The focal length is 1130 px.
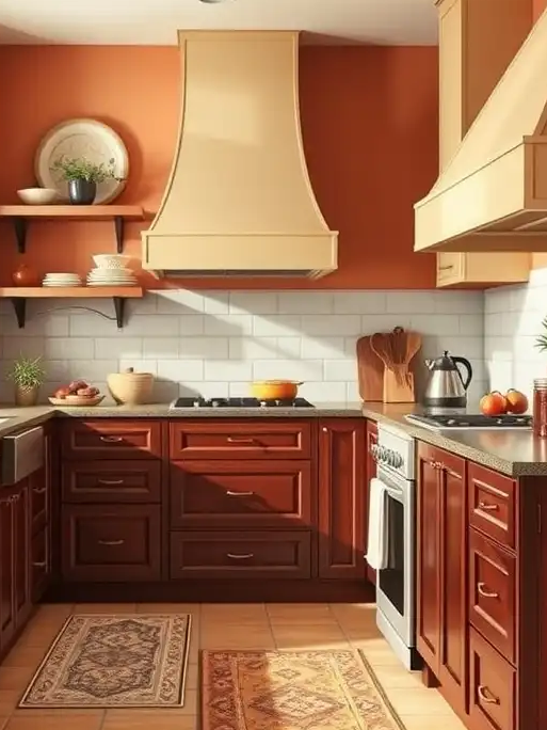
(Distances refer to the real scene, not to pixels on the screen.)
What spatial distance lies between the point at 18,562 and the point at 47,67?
2717mm

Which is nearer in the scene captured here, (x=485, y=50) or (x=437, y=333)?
(x=485, y=50)

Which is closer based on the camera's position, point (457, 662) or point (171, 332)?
point (457, 662)

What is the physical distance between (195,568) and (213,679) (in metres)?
1.20

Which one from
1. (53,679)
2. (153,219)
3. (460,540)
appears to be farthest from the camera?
(153,219)

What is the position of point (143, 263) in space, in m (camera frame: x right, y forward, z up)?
(-0.63, 5.45, 0.49)

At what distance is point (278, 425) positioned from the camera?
5267 mm

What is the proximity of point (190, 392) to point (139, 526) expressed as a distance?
911 millimetres

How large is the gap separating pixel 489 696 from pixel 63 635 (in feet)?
7.07

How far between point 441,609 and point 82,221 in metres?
3.04

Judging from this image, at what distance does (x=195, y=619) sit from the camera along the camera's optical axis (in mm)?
4998

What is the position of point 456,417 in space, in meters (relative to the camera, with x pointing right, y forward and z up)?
(0.69, 4.31, -0.20)

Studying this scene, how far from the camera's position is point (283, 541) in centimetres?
529

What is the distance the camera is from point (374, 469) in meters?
5.14

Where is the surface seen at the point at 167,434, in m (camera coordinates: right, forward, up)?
(-0.49, 5.26, -0.32)

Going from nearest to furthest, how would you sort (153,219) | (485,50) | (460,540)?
(460,540) < (485,50) < (153,219)

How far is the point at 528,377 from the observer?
5.20 meters

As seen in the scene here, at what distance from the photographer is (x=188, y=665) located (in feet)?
14.1

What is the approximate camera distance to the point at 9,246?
585 centimetres

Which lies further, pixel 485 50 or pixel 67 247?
pixel 67 247

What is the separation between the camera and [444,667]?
12.2 feet

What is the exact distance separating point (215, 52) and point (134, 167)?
0.74 meters

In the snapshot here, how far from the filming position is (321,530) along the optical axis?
529 centimetres
